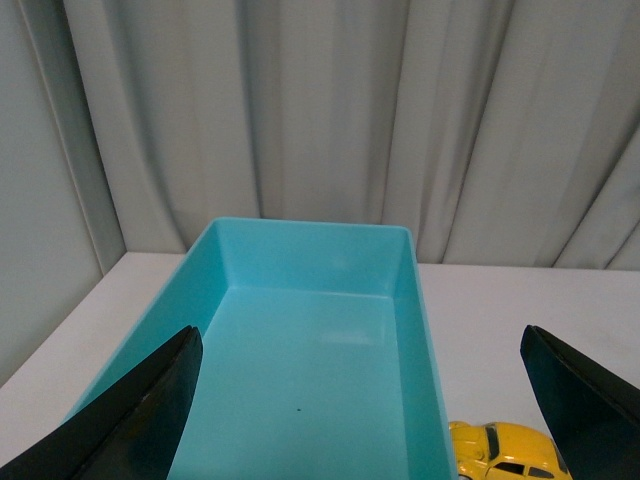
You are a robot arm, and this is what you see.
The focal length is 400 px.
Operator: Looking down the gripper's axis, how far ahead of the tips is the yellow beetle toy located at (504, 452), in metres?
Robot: 0.102 m more.
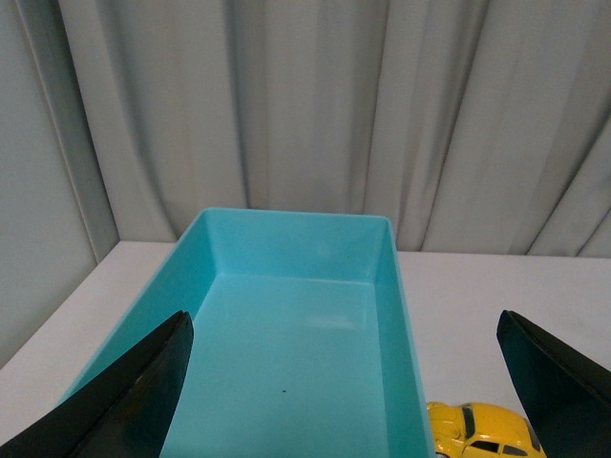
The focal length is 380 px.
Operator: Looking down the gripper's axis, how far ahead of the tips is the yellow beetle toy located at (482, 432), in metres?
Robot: 0.102 m more.
